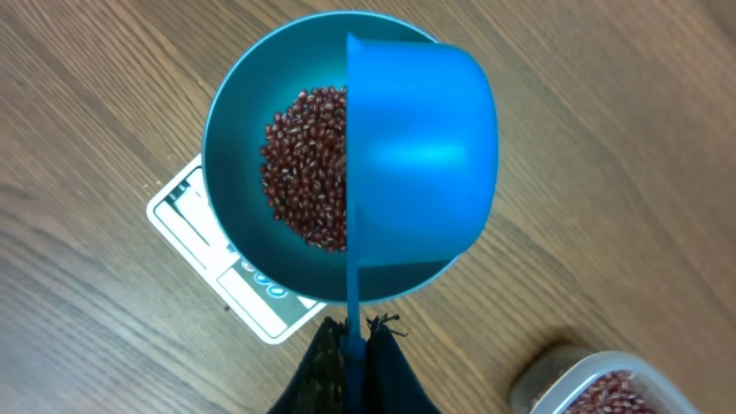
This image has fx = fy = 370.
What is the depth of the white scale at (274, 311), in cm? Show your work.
Actual span ≈ 15.2 cm
Opposite edges: (170, 182), (295, 331)
Span in the image = √((295 − 170)² + (331 − 182)²) = 194 px
Distance from the camera = focal length × actual span ÷ span in the image = 370 × 15.2 ÷ 194 = 29.0 cm
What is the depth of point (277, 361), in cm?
31.5
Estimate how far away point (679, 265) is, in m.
0.338
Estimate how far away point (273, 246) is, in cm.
24.2
